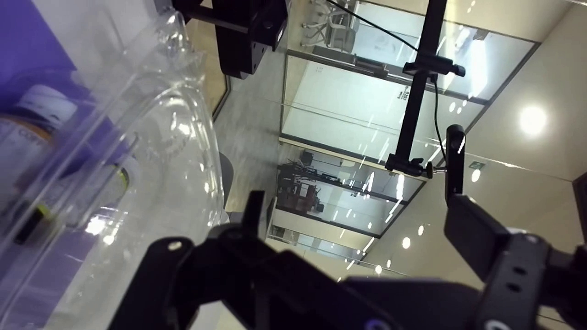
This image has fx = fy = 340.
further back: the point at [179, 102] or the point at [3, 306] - The point at [179, 102]
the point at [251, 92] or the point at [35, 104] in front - The point at [35, 104]
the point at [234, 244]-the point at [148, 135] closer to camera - The point at [234, 244]
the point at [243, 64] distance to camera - 38.6 cm
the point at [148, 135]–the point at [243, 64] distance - 16.5 cm
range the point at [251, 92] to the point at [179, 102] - 306.4 cm
